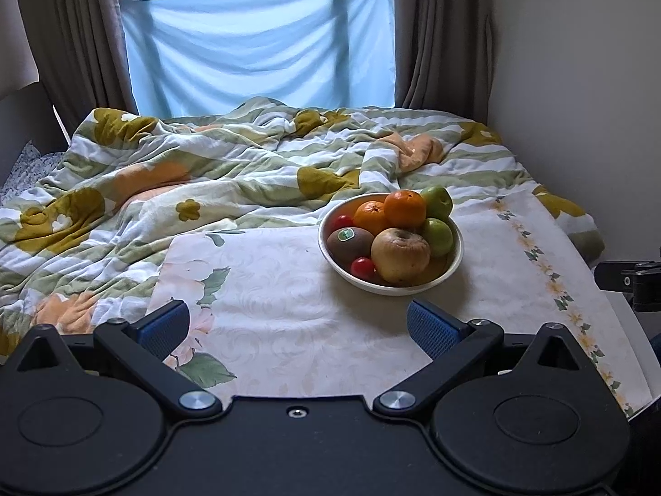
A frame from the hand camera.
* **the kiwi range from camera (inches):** 16.4
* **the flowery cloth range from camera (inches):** 16.4
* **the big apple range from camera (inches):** 14.5
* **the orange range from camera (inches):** 16.0
